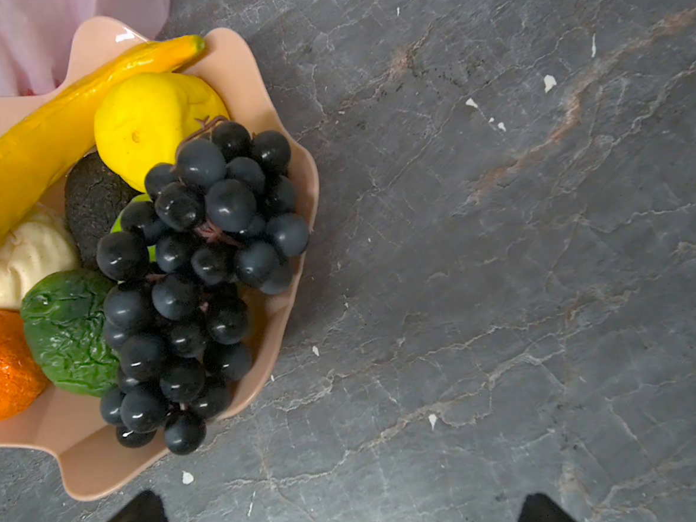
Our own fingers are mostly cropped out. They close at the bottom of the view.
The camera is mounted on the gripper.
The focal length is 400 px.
Camera-to-peach plate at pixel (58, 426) range?
A) 4 inches B) 3 inches C) 9 inches D) 6 inches
C
how far sideways is the peach plate from the tool tip
A) right by 6 inches B) left by 6 inches
B
